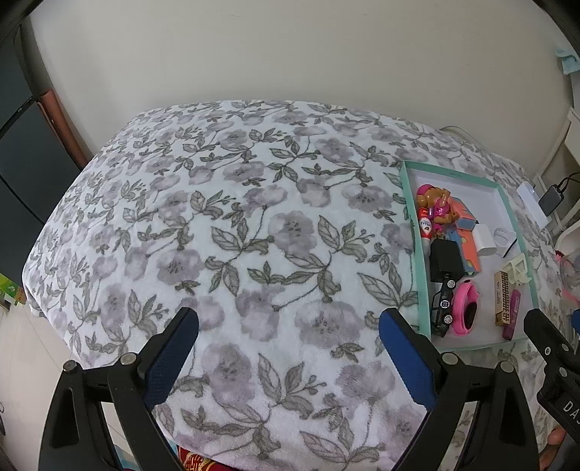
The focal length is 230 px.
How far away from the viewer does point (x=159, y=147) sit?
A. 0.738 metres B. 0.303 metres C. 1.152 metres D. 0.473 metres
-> D
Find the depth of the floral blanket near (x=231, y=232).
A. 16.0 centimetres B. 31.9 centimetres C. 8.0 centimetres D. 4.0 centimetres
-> B
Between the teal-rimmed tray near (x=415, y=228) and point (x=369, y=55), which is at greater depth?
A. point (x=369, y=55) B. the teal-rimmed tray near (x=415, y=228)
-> A
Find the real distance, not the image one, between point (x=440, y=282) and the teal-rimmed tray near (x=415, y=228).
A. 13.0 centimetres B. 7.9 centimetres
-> B
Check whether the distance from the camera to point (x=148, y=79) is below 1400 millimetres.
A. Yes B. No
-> A
